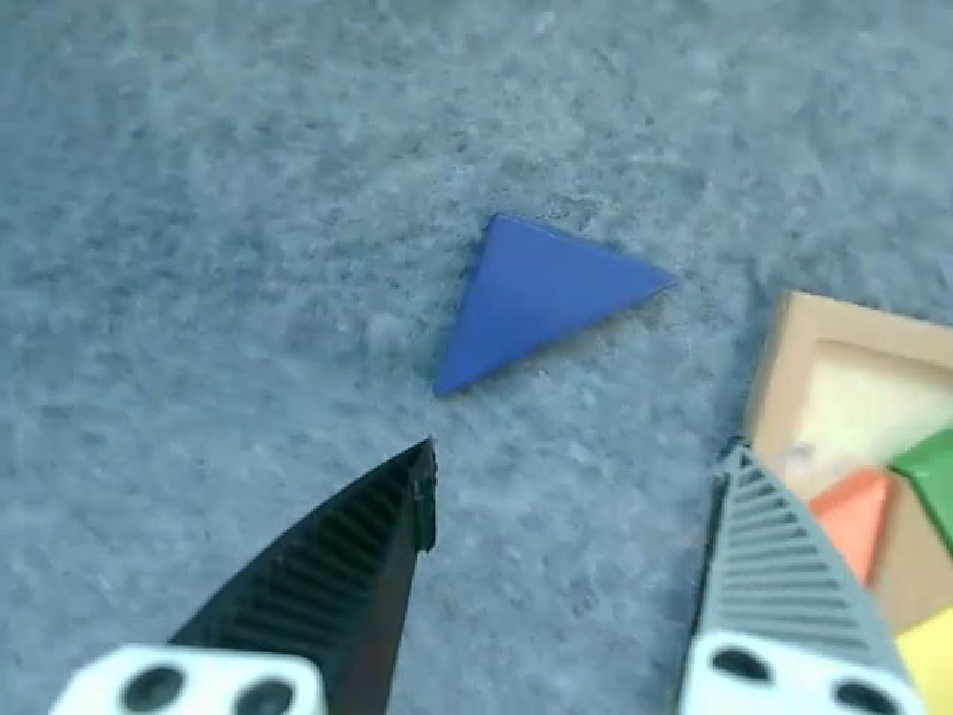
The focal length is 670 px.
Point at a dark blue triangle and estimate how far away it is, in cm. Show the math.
Location: (536, 297)
Endpoints: (495, 214), (557, 340)
Span in the image = √((557 − 495)² + (340 − 214)²) = 140 px
Real span ≈ 3.3 cm
Depth = focal length × real span / span in the image = 670 × 3.3 / 140 = 15.8 cm
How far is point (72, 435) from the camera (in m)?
0.173
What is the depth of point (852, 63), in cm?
16.1
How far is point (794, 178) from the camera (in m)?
0.164
